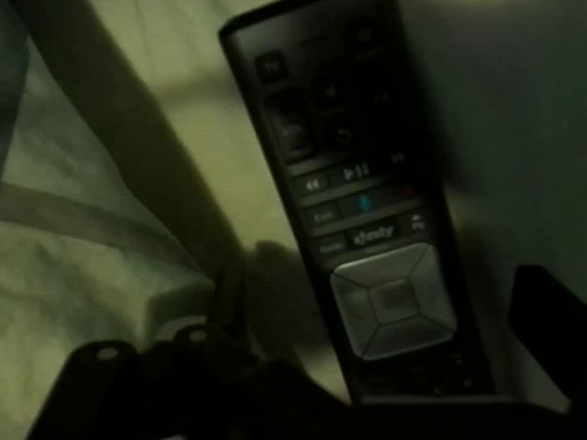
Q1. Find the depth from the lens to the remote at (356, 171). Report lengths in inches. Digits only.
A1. 5.9

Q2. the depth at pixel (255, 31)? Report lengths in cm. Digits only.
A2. 14.1

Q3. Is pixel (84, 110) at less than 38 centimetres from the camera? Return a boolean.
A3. True

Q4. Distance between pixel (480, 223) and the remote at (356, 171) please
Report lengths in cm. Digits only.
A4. 5.0

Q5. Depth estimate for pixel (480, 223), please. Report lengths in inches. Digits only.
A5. 6.7

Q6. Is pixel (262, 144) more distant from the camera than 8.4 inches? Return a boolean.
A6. False

